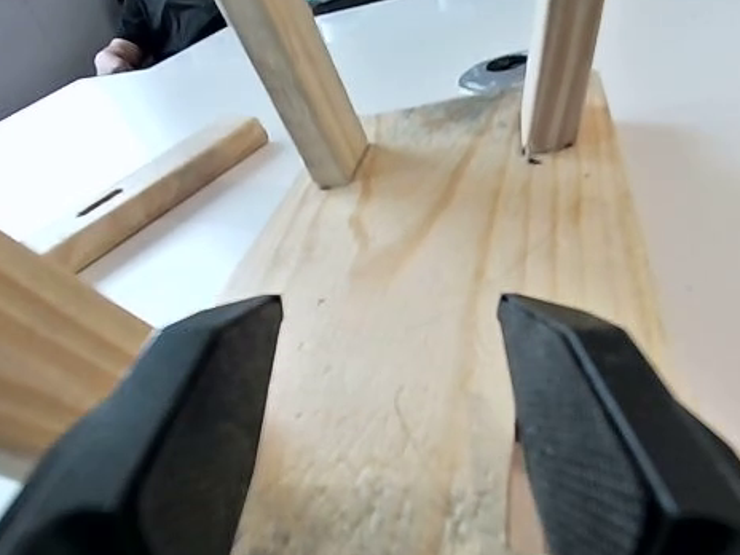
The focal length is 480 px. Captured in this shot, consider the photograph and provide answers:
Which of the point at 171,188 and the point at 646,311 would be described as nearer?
the point at 646,311

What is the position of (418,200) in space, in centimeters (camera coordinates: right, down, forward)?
(2.0, -3.1, 19.7)

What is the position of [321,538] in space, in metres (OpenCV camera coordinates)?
(-0.010, 0.056, 0.103)

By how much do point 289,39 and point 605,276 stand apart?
14.9 cm

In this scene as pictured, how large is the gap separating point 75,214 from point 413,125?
20.2cm

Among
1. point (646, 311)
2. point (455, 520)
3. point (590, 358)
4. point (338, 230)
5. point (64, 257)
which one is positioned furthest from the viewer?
point (64, 257)

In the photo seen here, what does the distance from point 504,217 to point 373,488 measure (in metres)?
0.10

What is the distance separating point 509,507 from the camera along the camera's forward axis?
0.321ft

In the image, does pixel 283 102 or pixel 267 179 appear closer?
pixel 283 102

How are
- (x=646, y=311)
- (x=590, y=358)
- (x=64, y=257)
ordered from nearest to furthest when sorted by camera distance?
(x=590, y=358), (x=646, y=311), (x=64, y=257)

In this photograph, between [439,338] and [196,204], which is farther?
[196,204]

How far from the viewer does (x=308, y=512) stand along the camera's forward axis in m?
0.11

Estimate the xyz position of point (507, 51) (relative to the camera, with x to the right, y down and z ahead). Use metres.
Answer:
(0.096, -0.156, 0.340)

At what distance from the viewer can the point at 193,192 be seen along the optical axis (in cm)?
30.5

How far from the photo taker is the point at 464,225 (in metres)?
0.17

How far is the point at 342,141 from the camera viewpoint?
22.4cm

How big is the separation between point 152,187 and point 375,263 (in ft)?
0.59

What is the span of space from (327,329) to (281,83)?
11.2 cm

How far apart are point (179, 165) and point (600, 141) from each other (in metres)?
0.23

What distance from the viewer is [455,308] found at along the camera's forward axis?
0.14 meters

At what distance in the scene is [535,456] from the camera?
81 millimetres

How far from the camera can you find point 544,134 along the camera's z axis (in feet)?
0.65

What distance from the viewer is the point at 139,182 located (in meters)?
0.29
